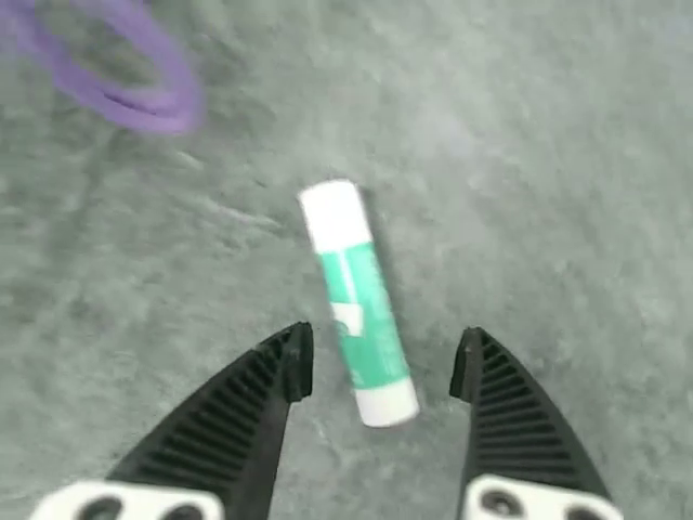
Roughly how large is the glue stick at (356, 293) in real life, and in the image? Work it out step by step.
Actual size ≈ 8.6 cm
Opposite edges: (325, 182), (393, 425)
Size in the image = √((393 − 325)² + (425 − 182)²) = 252 px
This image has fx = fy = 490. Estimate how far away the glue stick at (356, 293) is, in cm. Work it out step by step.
Distance from the camera = focal length × actual size / size in the image = 490 × 8.6 / 252 = 16.7 cm
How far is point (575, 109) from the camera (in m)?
0.203
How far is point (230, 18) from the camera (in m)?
0.187
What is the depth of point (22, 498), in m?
0.158
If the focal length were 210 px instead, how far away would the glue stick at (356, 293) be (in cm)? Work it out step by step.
Distance from the camera = focal length × actual size / size in the image = 210 × 8.6 / 252 = 7.2 cm
